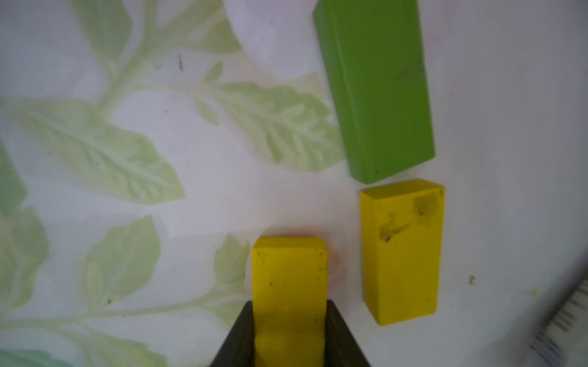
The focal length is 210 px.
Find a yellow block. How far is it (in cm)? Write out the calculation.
Position in the image: (403, 207)
Endpoints: (363, 253), (440, 251)
Apparent size = sqrt((440 - 363)^2 + (253 - 251)^2) = 77 px
Real size: about 3.3 cm
Distance from the camera = focal length * real size / apparent size = 210 * 3.3 / 77 = 9.0 cm
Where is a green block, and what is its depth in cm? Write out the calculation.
Position in the image: (370, 41)
Endpoints: (332, 93), (426, 81)
Apparent size = sqrt((426 - 332)^2 + (93 - 81)^2) = 95 px
Real size: about 3.4 cm
Distance from the camera = focal length * real size / apparent size = 210 * 3.4 / 95 = 7.5 cm
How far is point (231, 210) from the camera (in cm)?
9.2
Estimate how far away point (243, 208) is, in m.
0.092
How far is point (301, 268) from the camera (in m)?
0.080
